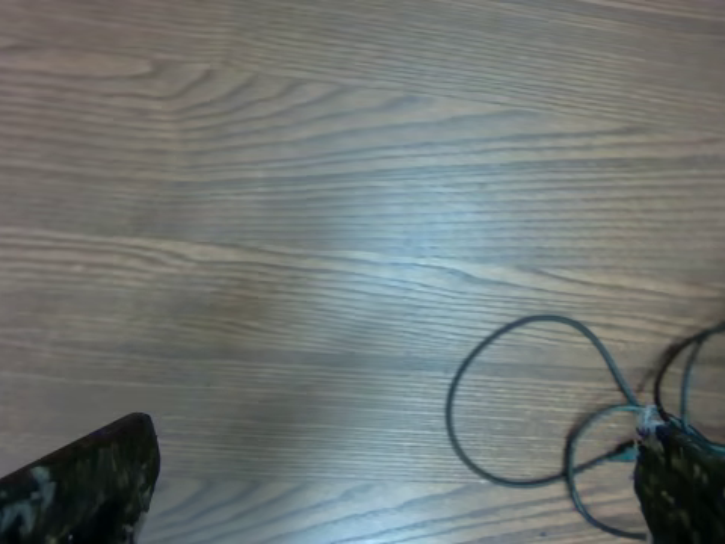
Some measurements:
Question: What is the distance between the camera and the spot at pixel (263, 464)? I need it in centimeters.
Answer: 34.7

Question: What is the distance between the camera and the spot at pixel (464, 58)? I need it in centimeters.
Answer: 36.4

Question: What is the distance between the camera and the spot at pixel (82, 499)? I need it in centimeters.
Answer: 7.7

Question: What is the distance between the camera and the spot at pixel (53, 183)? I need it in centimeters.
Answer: 34.4

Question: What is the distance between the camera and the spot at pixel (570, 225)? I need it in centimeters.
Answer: 36.5

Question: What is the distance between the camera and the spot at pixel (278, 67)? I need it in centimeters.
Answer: 35.5

